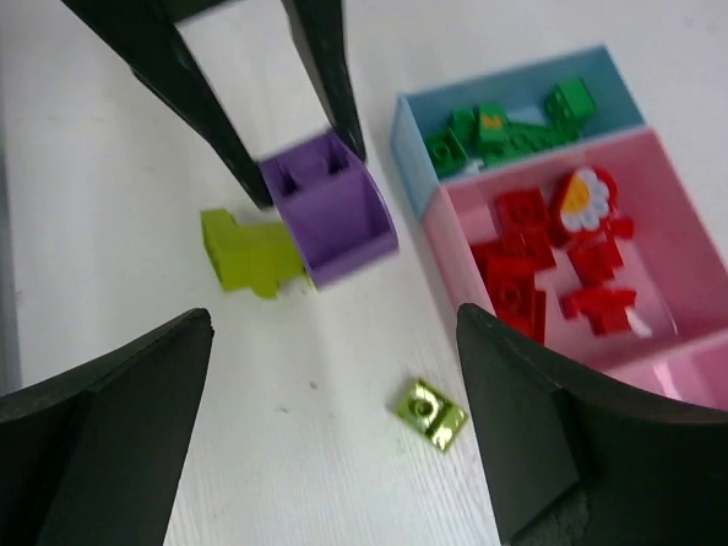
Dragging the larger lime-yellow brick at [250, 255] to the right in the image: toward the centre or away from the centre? toward the centre
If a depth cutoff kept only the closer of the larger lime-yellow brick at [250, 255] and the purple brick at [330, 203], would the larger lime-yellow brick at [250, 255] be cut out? yes
